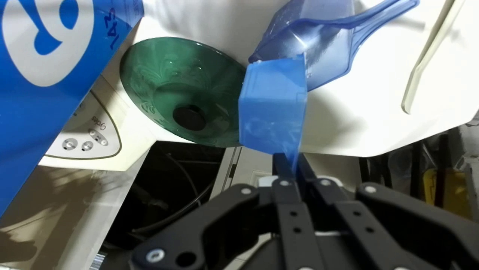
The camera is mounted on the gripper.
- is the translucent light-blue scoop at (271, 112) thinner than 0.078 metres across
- yes
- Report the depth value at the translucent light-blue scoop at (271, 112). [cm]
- 15.7 centimetres
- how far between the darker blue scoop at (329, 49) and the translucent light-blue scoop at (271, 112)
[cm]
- 10.0 centimetres
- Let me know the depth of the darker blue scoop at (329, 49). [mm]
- 221 millimetres
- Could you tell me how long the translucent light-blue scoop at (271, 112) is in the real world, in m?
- 0.062 metres
